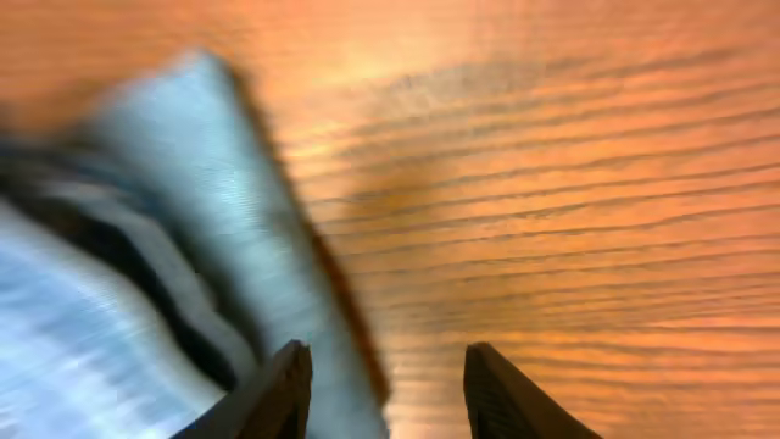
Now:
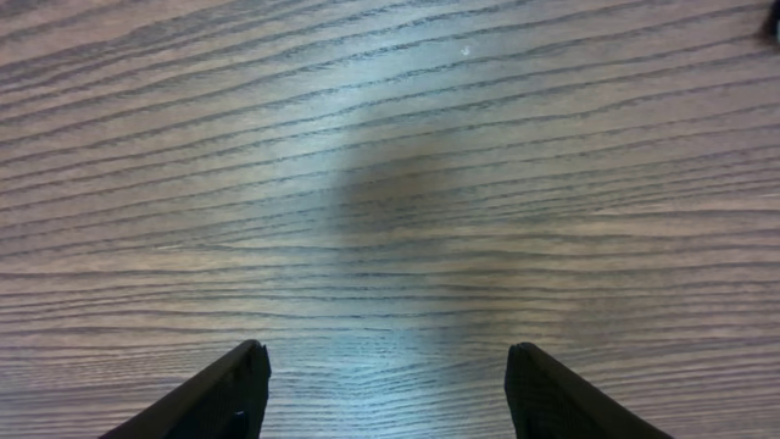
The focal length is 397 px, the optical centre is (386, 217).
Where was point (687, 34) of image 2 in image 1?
[752, 153]
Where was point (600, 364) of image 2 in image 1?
out of view
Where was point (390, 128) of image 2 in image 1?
[445, 232]
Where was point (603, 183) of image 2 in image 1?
[661, 295]
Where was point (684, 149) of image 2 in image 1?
[745, 264]
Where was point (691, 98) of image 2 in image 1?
[754, 215]
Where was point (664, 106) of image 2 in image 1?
[726, 222]
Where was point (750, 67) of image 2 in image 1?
out of view
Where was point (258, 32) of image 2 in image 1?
[316, 131]
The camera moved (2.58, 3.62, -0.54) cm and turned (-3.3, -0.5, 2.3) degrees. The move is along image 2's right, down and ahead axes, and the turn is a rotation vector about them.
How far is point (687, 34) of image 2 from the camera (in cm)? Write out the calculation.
In image 1: (752, 153)
Lens distortion: small
Without the rotation = (752, 153) rotated by (3.3, 0.5, -2.3) degrees = (760, 114)
Parallax in y = 114 - 34 = 80 px
Pixels from centre = 114 - 217 = -103 px
Depth = (focal length * move down - pixels from centre * move ahead) / parallax = (397 * 3.62 - (-103) * (-0.54)) / 80 = (1437.14 - 55.62) / 80 = 1381.52 / 80 = 17.3 cm
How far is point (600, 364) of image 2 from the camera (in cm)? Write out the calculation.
In image 1: out of view, so can't triangulate
Depth by eye: about 20.4 cm
